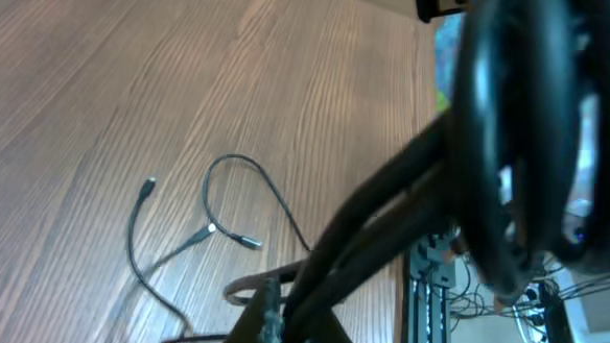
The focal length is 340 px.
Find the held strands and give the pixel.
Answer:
[378, 213]

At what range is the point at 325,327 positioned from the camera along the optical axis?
6.6 centimetres

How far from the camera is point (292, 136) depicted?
0.577 m

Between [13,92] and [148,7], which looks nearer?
[13,92]

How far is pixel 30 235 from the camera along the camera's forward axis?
0.405 meters

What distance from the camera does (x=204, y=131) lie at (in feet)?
1.770

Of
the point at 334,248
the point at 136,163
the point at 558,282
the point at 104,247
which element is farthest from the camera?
the point at 558,282

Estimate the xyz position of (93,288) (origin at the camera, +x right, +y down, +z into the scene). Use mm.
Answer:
(-252, 139, 394)

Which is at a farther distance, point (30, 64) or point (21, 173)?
point (30, 64)

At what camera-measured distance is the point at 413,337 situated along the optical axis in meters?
0.443

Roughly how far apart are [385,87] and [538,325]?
1402 mm

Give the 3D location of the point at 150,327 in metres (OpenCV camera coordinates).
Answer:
(-0.180, 0.183, 0.388)

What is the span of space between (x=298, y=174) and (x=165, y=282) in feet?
0.801

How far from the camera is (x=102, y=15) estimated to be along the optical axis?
24.22 inches

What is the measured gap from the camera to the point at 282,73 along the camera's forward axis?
0.646 meters

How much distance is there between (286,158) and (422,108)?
31.5 cm

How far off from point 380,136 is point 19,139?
0.564 meters

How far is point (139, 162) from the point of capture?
48.7cm
